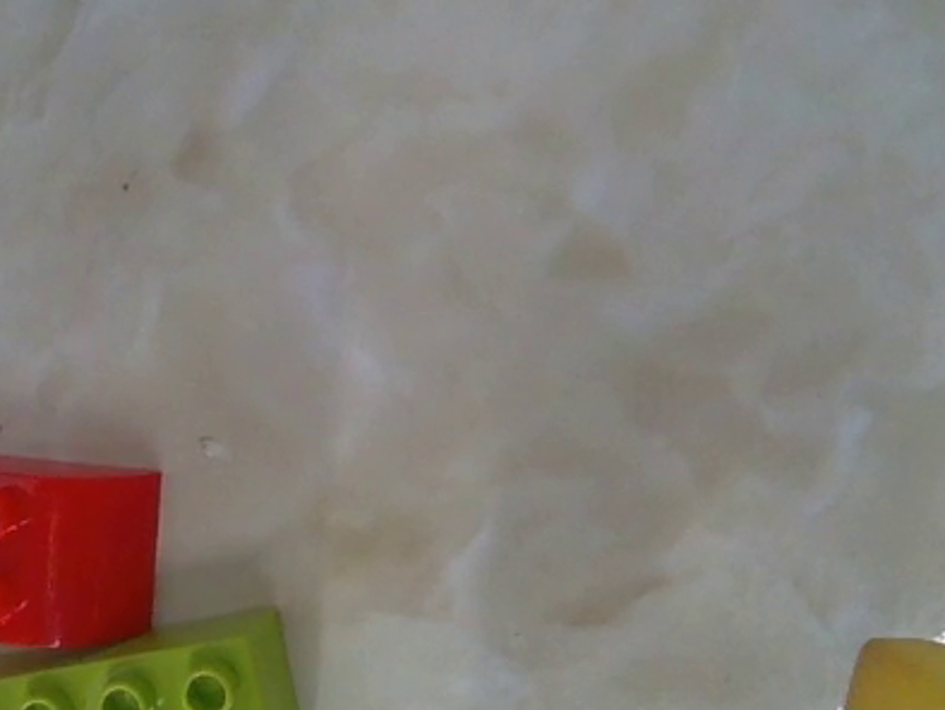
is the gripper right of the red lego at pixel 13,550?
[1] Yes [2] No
[1] Yes
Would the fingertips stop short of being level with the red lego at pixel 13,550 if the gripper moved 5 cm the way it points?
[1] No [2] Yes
[2] Yes
